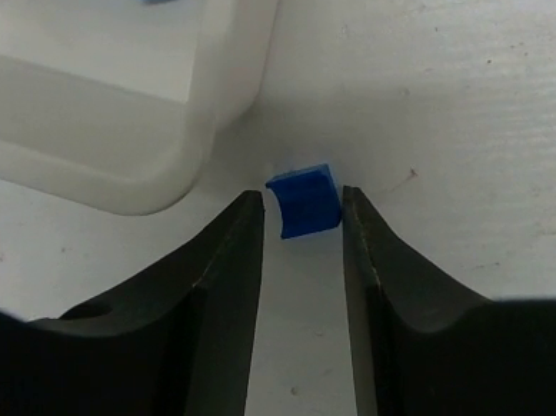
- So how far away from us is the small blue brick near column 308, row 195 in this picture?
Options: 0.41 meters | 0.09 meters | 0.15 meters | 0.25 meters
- 0.15 meters
